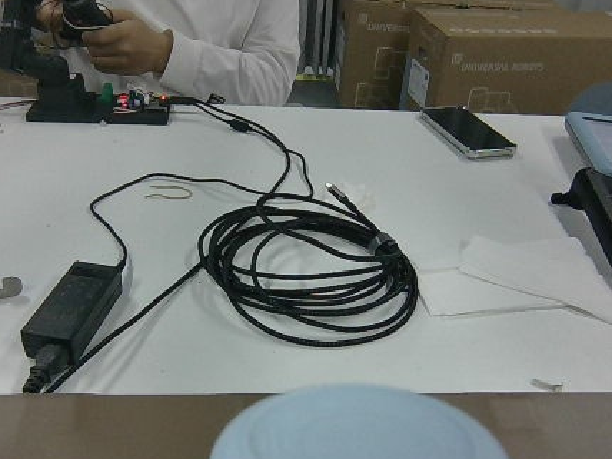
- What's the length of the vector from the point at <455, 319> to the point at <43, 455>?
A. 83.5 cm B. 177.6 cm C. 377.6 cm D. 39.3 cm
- D
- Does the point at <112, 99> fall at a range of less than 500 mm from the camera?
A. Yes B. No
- B
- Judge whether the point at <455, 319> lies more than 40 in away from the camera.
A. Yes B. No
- B
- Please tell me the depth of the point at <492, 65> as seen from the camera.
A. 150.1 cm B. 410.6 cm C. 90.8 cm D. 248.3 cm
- D
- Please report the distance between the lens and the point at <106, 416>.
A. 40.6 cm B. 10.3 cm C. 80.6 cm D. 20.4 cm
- A
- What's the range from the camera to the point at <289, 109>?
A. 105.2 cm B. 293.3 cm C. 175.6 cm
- A
